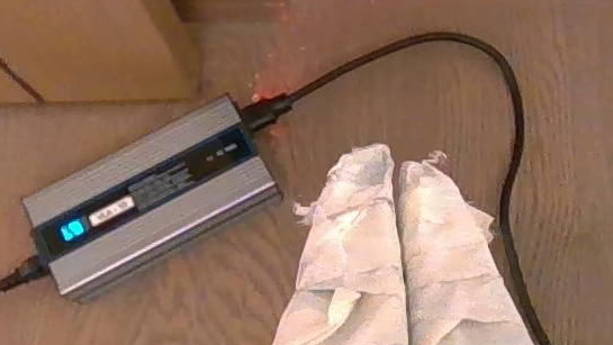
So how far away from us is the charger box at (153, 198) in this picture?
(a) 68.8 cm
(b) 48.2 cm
(a) 68.8 cm

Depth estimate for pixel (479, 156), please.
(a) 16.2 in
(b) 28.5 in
(b) 28.5 in

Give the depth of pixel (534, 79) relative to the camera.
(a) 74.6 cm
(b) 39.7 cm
(a) 74.6 cm

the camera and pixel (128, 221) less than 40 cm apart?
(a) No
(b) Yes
(a) No

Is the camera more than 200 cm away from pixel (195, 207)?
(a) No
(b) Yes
(a) No

